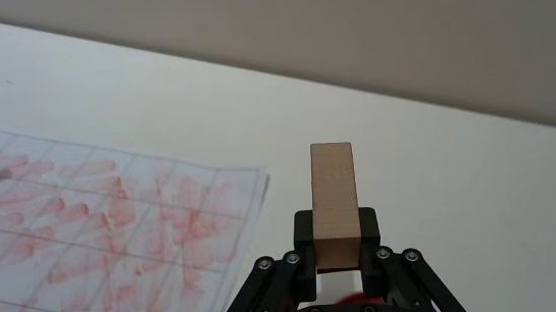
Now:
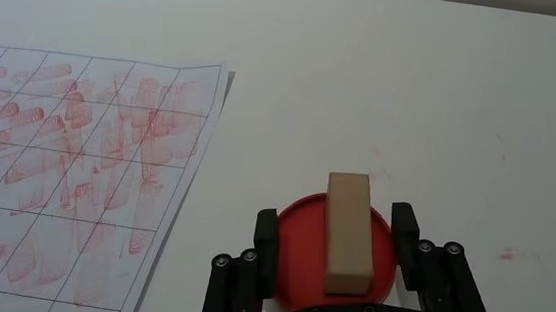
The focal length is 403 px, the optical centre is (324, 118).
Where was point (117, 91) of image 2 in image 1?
[159, 190]
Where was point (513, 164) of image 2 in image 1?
[538, 277]
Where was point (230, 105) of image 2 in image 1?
[267, 208]
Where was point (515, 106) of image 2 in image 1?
[535, 217]
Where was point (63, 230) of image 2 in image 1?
out of view
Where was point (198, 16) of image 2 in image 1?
[235, 117]
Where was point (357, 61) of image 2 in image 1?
[385, 167]
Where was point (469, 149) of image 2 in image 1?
[496, 260]
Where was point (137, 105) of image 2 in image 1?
[178, 205]
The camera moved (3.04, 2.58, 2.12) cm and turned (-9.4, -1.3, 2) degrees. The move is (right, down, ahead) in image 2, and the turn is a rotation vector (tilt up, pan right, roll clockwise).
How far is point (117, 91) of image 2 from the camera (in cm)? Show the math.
Same point in image 1: (159, 190)
Lens distortion: small
Corrected for the turn = (159, 190) rotated by (9.4, 1.3, -2) degrees = (174, 128)
Shift in x = 174 - 117 = 57 px
Pixels from centre = 174 - 324 = -150 px
Depth = (focal length * move right - pixels from centre * move ahead) / shift = (403 * 3.04 - (-150) * 2.12) / 57 = (1225.12 - (-318)) / 57 = 1543.12 / 57 = 27.1 cm
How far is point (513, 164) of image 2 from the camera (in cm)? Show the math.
Same point in image 1: (538, 277)
Lens distortion: small
Corrected for the turn = (538, 277) rotated by (9.4, 1.3, -2) degrees = (543, 199)
Shift in y = 199 - 164 = 35 px
Pixels from centre = 199 - 118 = 81 px
Depth = (focal length * move down - pixels from centre * move ahead) / shift = (403 * 2.58 - 81 * 2.12) / 35 = (1039.74 - 171.72) / 35 = 868.02 / 35 = 24.8 cm
